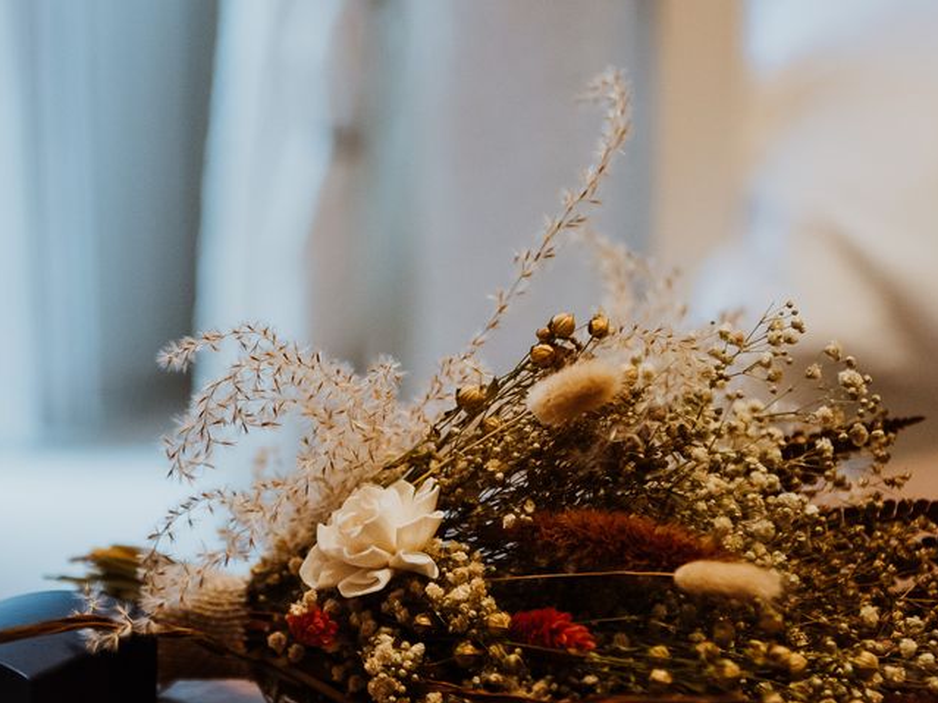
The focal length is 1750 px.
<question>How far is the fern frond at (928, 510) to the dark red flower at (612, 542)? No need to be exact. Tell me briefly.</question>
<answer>They're about 14 cm apart.</answer>
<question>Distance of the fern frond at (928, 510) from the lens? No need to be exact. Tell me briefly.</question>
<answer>Close to 63 cm.</answer>
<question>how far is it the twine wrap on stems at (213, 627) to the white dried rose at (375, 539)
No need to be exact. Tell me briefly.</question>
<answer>Somewhere around 8 cm.</answer>
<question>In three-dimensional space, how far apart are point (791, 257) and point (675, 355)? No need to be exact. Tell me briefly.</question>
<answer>It's about 24 cm.</answer>
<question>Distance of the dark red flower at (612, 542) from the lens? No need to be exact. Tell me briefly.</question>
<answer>Approximately 56 cm.</answer>
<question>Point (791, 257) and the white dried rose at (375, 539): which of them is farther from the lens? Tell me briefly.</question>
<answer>I'd go with point (791, 257).</answer>
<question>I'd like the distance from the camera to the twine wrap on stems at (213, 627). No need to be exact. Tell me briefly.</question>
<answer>62 cm, roughly.</answer>
